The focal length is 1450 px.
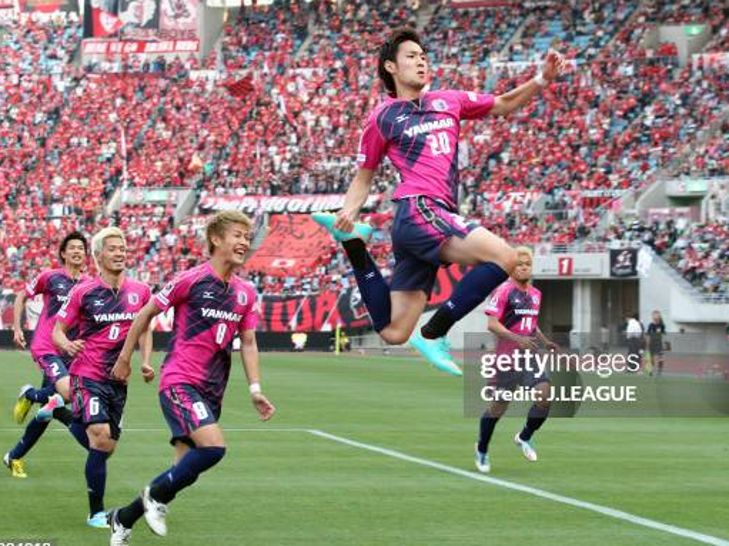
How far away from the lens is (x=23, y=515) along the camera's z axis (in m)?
12.0

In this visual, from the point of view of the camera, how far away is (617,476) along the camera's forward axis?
1540 centimetres

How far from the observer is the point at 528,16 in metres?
63.8

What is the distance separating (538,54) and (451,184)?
52.2 m

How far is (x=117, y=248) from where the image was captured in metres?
11.9

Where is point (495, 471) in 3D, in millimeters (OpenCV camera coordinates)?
(1436, 2169, 15810)

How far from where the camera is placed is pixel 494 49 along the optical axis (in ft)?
206

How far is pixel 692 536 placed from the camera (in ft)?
35.7

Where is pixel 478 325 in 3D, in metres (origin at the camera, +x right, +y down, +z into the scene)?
(4.17, 1.93, 52.78)

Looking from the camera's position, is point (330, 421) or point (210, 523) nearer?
point (210, 523)

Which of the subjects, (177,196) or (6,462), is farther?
(177,196)

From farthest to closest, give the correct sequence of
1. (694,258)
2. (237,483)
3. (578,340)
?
(694,258)
(578,340)
(237,483)

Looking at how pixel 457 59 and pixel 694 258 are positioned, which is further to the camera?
pixel 457 59

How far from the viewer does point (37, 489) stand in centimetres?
1390

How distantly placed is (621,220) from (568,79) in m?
10.2

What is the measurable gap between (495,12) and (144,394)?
129 feet

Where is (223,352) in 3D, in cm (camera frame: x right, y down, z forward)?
(-99, 56, 1016)

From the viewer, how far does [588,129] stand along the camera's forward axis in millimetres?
54622

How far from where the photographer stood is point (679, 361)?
2788 cm

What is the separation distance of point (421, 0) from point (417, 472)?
54801 mm

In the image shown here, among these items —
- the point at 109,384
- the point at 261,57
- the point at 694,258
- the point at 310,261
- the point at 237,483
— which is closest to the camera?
the point at 109,384

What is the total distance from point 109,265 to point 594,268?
37.8 meters

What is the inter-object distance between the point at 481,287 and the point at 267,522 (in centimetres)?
341
